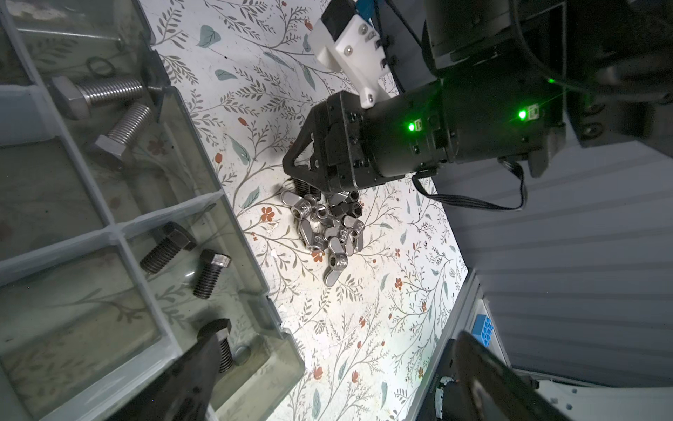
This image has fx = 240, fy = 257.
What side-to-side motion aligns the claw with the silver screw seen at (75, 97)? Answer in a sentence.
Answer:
To line the gripper up with the silver screw seen at (75, 97), it needs to move 16.4 cm to the left.
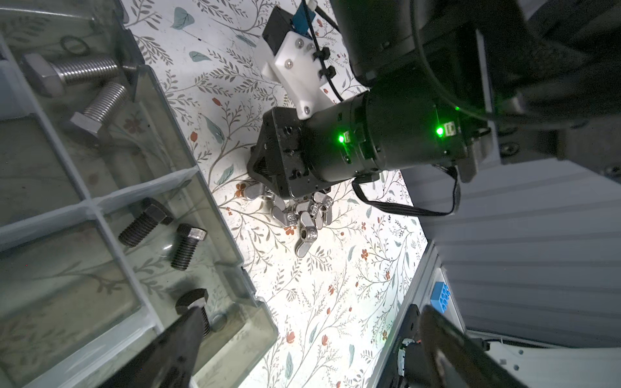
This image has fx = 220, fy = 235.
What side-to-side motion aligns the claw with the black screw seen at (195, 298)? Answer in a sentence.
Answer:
To line the gripper up with the black screw seen at (195, 298), it needs to move 9.1 cm to the left.
